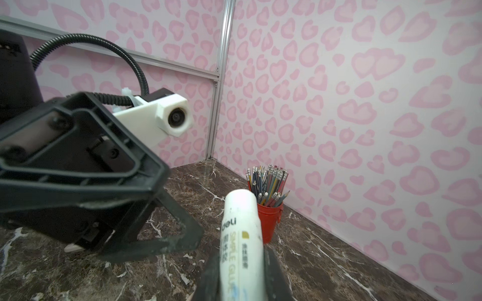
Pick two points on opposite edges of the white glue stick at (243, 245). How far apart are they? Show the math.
True size ≈ 2.3 cm
Opposite edges: (220, 247), (262, 244)
Size in the image = √((262 - 220)² + (247 - 244)²) = 42 px
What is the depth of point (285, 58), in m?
0.641
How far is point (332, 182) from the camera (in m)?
0.578
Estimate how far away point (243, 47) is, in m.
0.756
